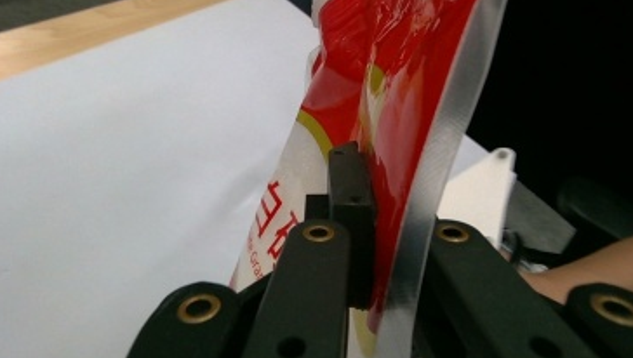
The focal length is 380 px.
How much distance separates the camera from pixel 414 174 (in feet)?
0.24

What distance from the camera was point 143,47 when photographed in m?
0.44

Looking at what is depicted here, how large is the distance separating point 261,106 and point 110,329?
0.28 metres

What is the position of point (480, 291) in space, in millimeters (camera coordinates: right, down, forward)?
(26, 18, 60)

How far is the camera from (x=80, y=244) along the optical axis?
0.30 meters

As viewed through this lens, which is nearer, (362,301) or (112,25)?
(362,301)

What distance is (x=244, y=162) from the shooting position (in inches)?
15.97

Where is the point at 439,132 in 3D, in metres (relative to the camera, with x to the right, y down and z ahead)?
(0.022, -0.008, 0.068)

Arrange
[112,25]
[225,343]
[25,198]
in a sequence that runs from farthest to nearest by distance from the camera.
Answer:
[112,25]
[25,198]
[225,343]

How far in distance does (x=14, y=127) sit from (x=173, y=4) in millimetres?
287

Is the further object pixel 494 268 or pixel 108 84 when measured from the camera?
pixel 108 84

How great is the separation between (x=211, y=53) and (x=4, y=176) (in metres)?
0.26

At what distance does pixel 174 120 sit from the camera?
402 millimetres

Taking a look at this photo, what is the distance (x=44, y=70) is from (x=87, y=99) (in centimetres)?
5.4

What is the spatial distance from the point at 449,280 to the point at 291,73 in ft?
1.57

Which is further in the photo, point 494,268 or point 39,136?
point 39,136

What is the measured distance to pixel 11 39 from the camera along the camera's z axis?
0.41 meters

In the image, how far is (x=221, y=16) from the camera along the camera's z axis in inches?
20.58

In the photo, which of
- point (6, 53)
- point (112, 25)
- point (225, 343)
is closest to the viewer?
point (225, 343)

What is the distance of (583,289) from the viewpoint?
0.199 ft

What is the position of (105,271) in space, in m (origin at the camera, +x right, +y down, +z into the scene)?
(-0.165, 0.073, 0.300)

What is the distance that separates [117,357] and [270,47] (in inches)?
16.02

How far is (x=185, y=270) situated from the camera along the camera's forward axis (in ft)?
1.06
